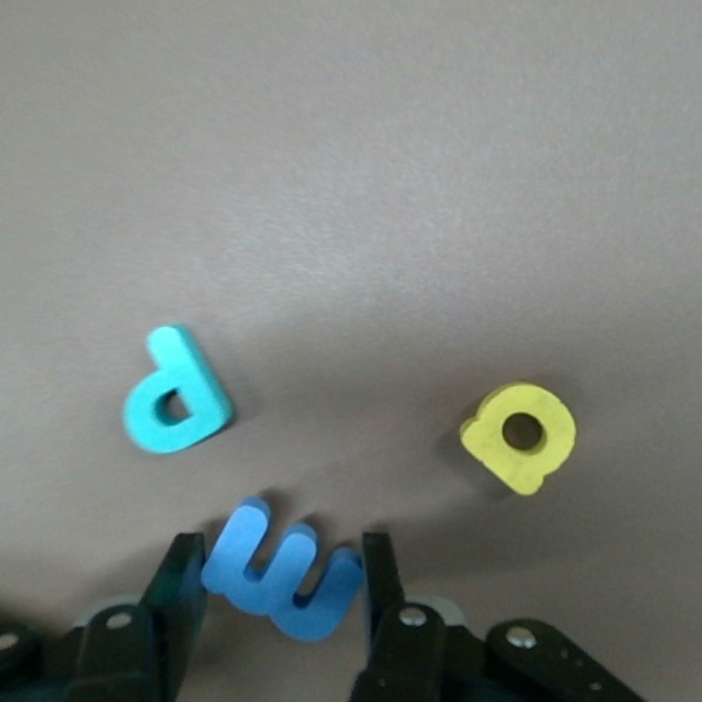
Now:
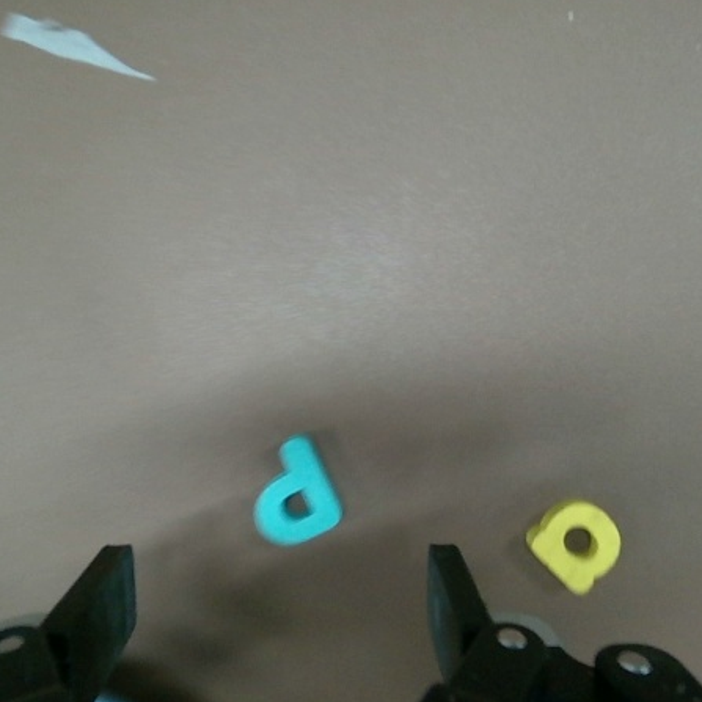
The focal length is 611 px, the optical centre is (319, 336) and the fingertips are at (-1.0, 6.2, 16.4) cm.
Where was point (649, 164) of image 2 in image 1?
out of view
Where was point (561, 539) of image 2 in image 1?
[499, 430]
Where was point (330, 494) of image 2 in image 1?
[212, 394]
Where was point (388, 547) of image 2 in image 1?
[289, 453]
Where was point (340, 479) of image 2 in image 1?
[224, 376]
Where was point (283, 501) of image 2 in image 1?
[155, 402]
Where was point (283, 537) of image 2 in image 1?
[156, 445]
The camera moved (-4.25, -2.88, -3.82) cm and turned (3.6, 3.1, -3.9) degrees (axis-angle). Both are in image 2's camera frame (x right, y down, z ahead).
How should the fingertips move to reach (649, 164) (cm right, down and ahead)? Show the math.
Match in image 1: out of view, so can't triangulate
Depth ≈ 20.3 cm
Right of the camera ≈ 11.1 cm
Down from the camera ≈ -5.8 cm
Offset = (right, down, depth) - fingertips = (11.1, -5.8, 20.3) - (-1.0, 6.2, 16.4) = (12.1, -12.0, 3.9) cm
If I closed now, would that point be between the fingertips? no
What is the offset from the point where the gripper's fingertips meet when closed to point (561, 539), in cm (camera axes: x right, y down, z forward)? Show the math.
Match in image 1: (499, 430)
Lens distortion: small
Without the rotation = (499, 430) rotated by (-3.6, -3.1, 3.9) degrees = (458, 479)
Parallax in x = 458 - 561 = -103 px
Pixels from centre = 458 - 319 = 139 px
Depth = (focal length * move right - pixels from centre * move ahead) / parallax = (611 * (-4.25) - 139 * (-3.82)) / (-103) = (-2596.75 - (-530.98)) / (-103) = -2065.77 / (-103) = 20.1 cm
Right of the camera = (x - centre x) * depth / focal length = (561 - 319) * 20.1 / 611 = 8.0 cm
Down from the camera = (y - centre y) * depth / focal length = (539 - 336) * 20.1 / 611 = 6.7 cm
Offset = (right, down, depth) - fingertips = (8.0, 6.7, 20.1) - (-1.0, 6.2, 16.4) = (9.0, 0.5, 3.7) cm
If I closed now, would that point be between the fingertips? no
